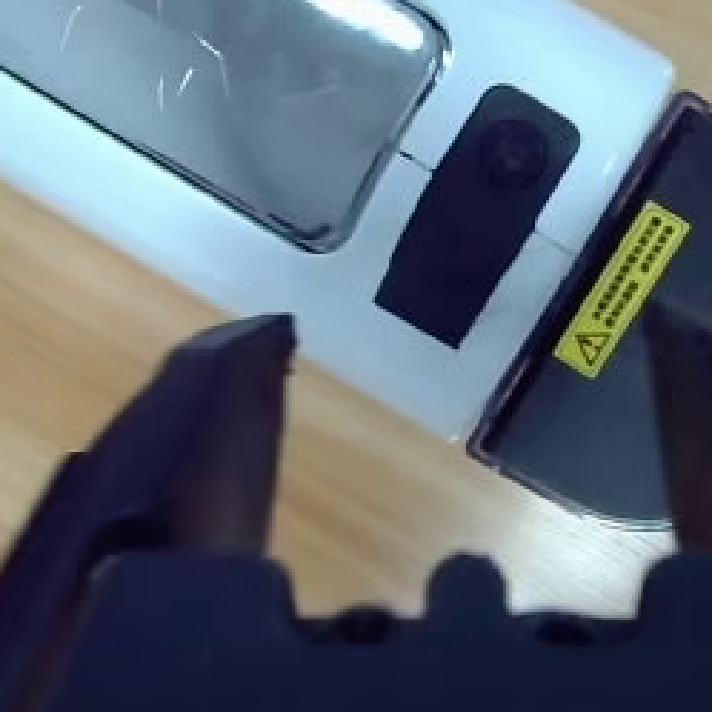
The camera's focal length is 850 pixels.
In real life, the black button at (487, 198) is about 1.9 inches long.
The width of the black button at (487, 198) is 0.8 inches.
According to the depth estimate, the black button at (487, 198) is 6.2 inches from the camera.
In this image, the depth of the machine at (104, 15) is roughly 6.3 inches.
